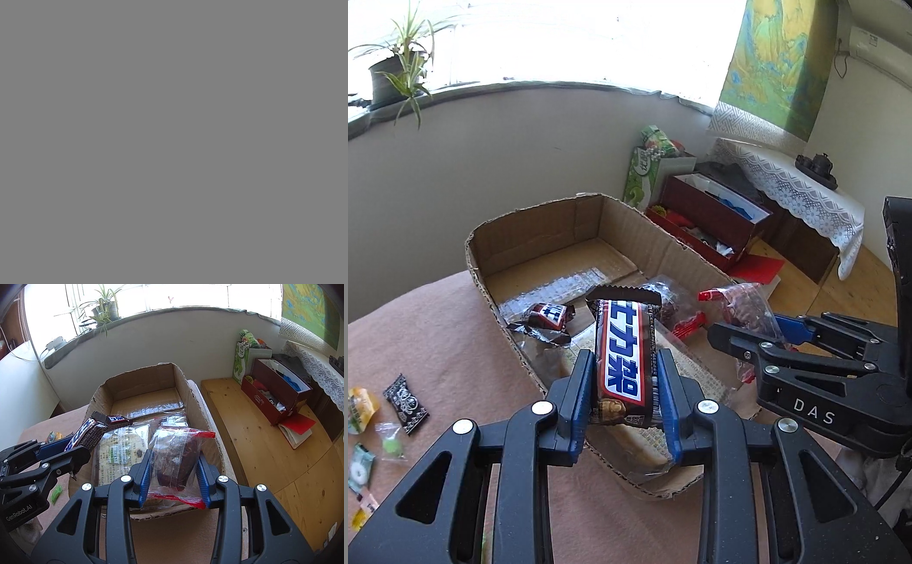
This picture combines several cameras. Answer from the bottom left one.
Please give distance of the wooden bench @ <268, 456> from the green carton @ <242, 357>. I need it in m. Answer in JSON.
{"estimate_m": 0.514}
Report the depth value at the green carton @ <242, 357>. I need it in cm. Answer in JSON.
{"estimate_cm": 58.8}
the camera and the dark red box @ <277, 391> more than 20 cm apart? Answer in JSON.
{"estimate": true}
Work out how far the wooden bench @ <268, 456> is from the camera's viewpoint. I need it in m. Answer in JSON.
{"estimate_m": 0.393}
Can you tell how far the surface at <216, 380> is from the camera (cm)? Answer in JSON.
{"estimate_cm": 75.4}
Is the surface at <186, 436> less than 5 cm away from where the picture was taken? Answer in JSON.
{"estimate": false}
